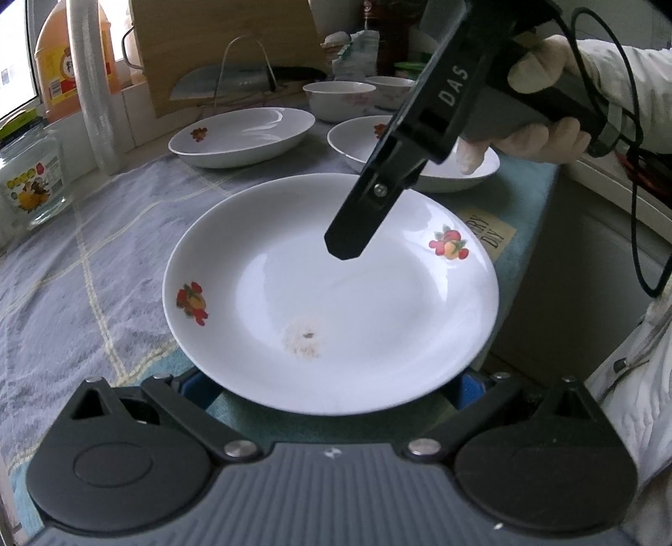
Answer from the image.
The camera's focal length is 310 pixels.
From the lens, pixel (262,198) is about 0.21 metres away.
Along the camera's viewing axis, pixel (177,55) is 0.33 metres out.
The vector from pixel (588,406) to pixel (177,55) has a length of 0.54 metres.
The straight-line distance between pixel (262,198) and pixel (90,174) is 0.37 metres.
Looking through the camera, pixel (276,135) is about 0.37 metres away.
